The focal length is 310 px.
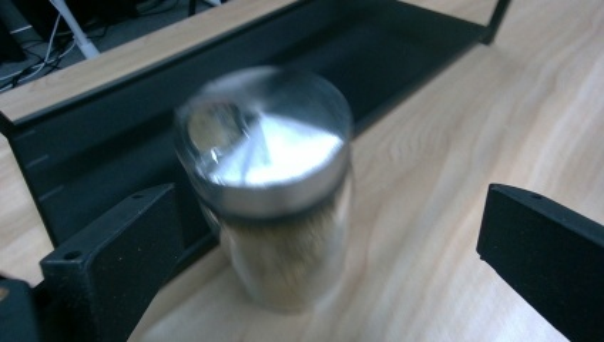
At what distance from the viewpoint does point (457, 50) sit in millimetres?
260

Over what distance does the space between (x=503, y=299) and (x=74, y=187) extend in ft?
0.81

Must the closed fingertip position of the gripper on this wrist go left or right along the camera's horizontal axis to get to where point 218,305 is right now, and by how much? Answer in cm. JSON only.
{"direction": "left", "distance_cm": 5.0}

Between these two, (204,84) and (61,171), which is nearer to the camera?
(61,171)

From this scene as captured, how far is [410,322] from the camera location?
141 mm

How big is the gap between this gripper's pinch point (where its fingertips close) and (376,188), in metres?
0.08

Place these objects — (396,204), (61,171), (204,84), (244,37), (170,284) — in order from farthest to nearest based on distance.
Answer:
(244,37) → (204,84) → (61,171) → (396,204) → (170,284)

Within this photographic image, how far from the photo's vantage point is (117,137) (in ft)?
0.71

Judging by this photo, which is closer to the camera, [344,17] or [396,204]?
[396,204]

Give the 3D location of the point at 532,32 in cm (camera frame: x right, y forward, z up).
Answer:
(21.9, 29.2, 13.3)

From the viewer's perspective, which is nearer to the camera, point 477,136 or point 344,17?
point 477,136

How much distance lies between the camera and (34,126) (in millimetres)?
232

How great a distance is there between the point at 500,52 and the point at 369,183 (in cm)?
19.6

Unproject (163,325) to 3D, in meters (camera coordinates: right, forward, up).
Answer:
(-0.066, 0.145, -0.073)

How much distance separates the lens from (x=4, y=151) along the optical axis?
23.9 cm

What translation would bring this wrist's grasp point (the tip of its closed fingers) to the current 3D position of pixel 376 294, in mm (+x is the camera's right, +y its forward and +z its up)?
(26, 36, -52)

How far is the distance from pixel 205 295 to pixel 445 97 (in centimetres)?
21.6

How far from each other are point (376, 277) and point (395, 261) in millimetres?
13

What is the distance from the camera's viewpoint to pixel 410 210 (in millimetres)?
178

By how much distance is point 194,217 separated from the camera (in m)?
0.17

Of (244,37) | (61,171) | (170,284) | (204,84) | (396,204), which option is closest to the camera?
(170,284)

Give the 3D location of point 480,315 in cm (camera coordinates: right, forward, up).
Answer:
(8.2, 14.1, -6.6)

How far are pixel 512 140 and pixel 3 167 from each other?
1.196ft

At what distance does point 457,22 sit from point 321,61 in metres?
0.14

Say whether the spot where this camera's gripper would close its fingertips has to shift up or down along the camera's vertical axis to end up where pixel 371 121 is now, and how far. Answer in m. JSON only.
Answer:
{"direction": "up", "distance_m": 0.042}

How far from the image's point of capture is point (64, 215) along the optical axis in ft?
0.59

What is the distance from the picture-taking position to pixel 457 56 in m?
0.26
